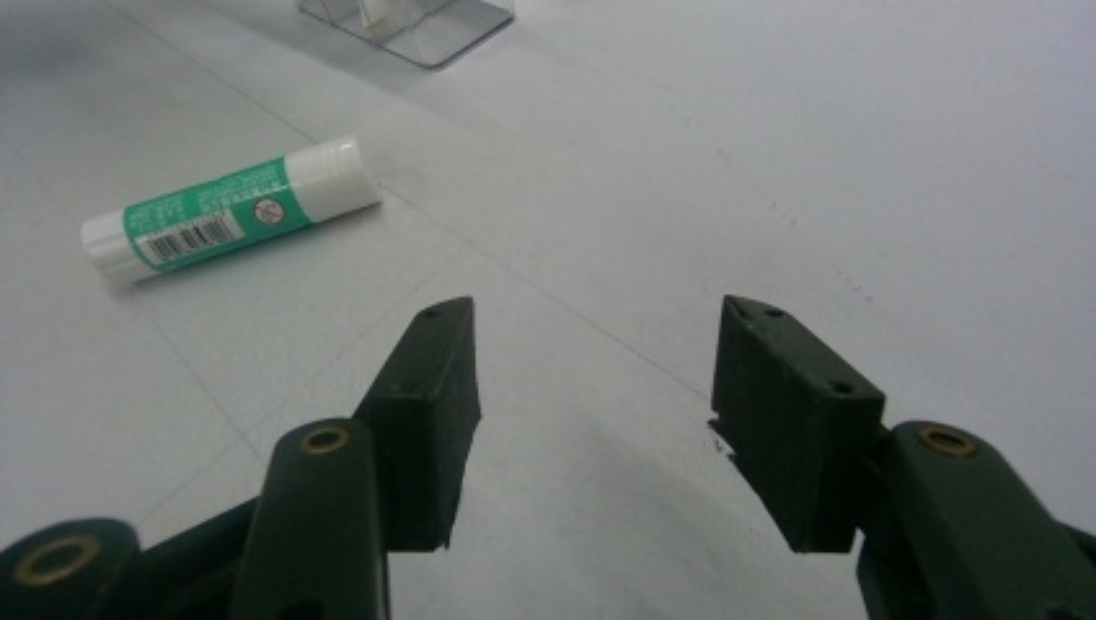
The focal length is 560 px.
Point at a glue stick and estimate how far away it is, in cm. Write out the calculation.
Position in the image: (290, 192)
Edge pixels: (90, 257), (363, 169)
Apparent size = sqrt((363 - 90)^2 + (257 - 169)^2) = 287 px
Physical size ≈ 9.4 cm
Distance from the camera = focal length * physical size / apparent size = 560 * 9.4 / 287 = 18.3 cm
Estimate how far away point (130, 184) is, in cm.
24.0
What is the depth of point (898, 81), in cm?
21.7
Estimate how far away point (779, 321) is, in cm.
8.8
